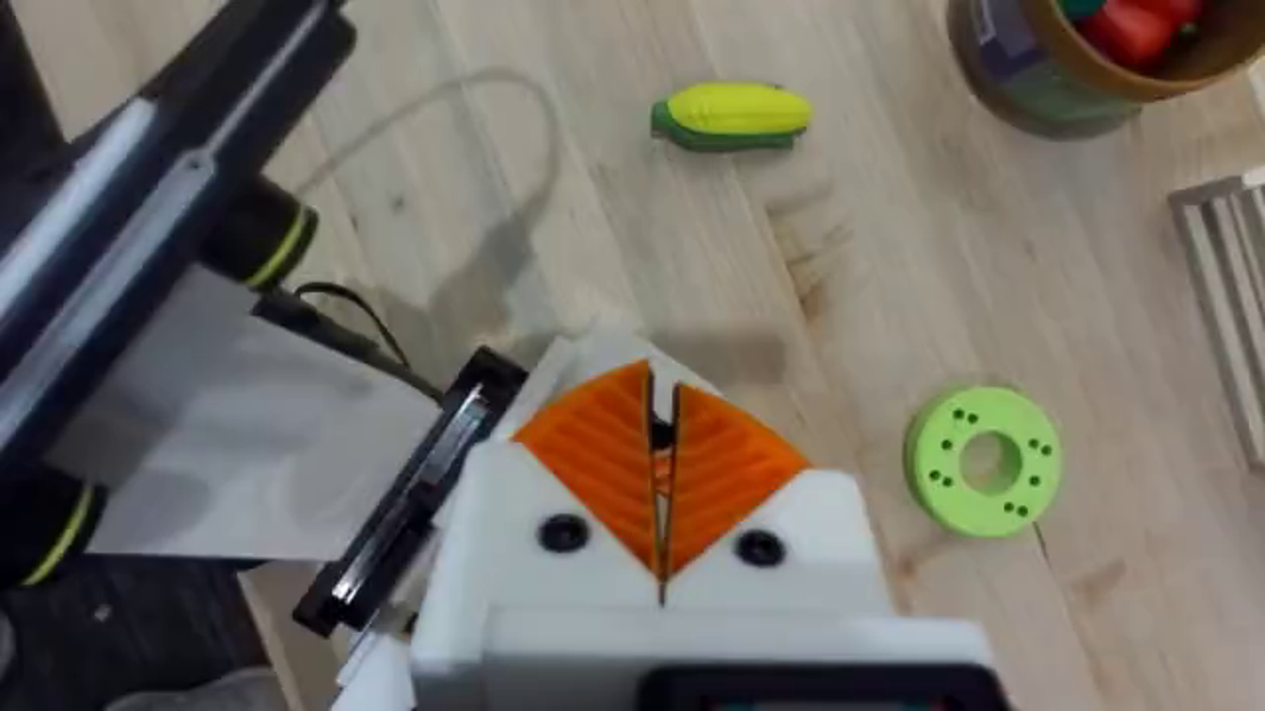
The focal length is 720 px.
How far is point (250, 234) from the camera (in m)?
0.126
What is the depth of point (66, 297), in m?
0.113
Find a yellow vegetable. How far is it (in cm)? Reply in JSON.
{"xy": [732, 113], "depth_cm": 39.6}
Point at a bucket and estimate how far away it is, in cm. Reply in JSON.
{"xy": [1060, 72], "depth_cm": 36.6}
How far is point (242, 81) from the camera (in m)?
0.116
